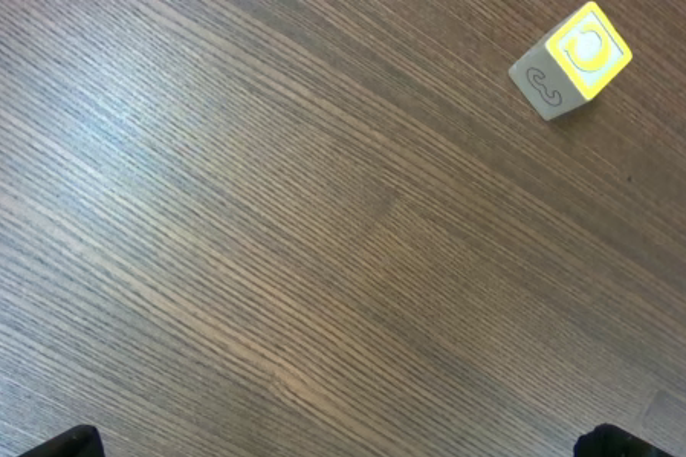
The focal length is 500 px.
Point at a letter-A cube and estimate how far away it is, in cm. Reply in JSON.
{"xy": [581, 54], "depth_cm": 19.8}
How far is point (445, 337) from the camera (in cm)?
22.3
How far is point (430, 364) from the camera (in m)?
0.22
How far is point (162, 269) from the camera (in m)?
0.20
